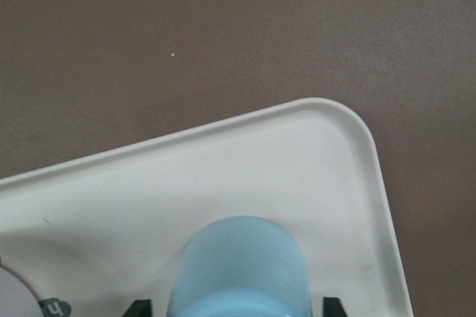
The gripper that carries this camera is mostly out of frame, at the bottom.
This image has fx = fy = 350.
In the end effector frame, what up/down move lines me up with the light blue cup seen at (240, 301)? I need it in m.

0.025 up

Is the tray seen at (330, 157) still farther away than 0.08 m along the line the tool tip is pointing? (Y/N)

N

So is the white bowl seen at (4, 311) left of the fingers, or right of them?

left

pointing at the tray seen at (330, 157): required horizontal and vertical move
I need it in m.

0.049 to the right / 0.071 up

